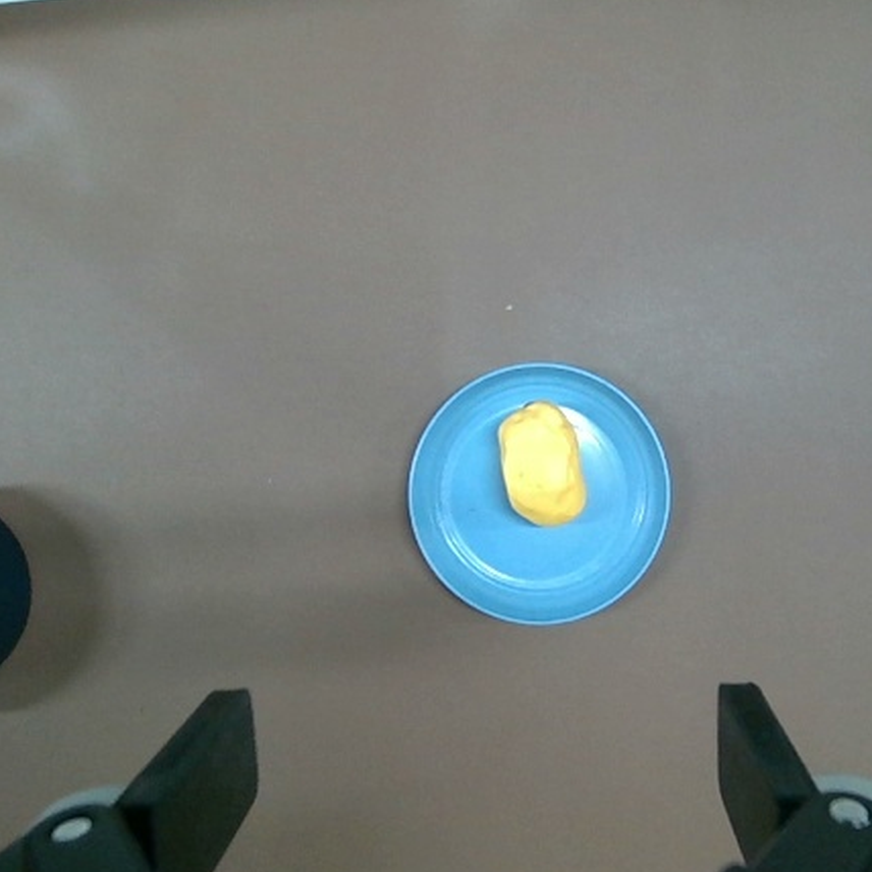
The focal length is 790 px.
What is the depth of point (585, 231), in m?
0.617
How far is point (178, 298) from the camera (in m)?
0.618
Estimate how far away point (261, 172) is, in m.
0.618
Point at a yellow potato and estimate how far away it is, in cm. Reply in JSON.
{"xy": [536, 439], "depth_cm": 56.6}
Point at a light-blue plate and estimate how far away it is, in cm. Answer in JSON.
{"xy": [518, 571], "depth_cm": 60.9}
